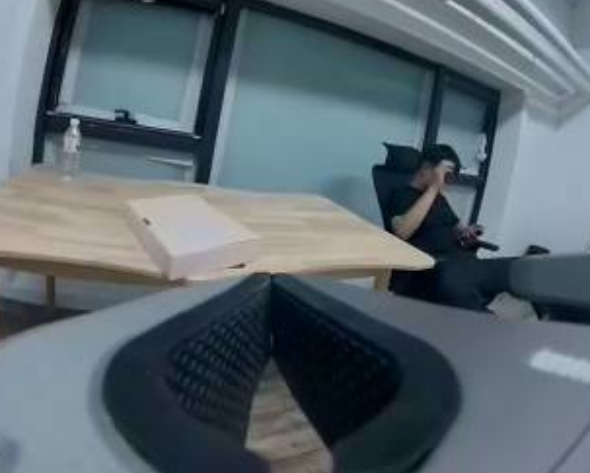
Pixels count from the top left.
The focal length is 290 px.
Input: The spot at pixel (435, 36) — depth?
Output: 1522 millimetres
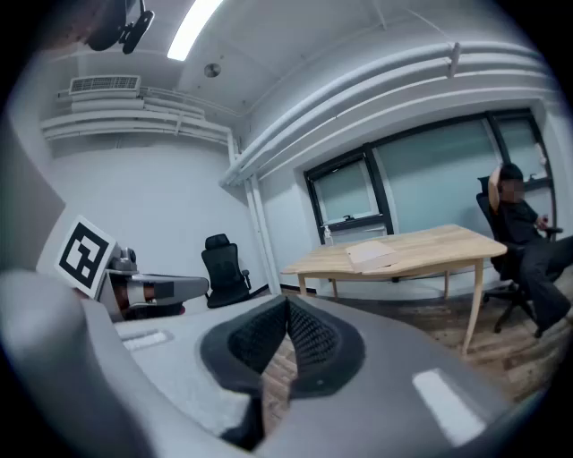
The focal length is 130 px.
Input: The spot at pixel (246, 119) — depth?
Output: 2063 millimetres
